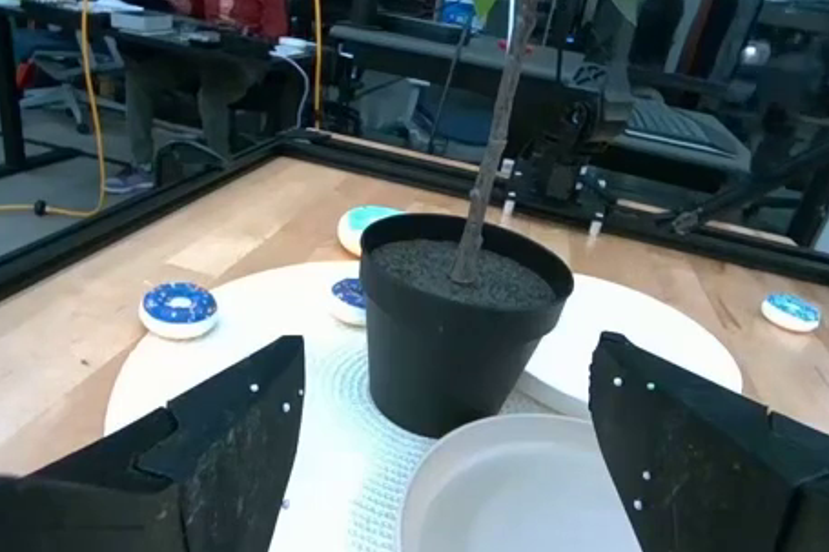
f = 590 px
In this photo, the way the blue-iced donut @ (179, 306) must go, left or right, to reach the matte black round pot @ (450, 347) is right.
The sideways direction that takes the gripper away from the white plate @ (511, 516) is left.
Sliding the blue-iced donut @ (179, 306) over to the white plate @ (511, 516) would move it in the image in this vertical direction: down.
Vertical direction in the photo, the matte black round pot @ (450, 347) to the white plate @ (511, 516): down.
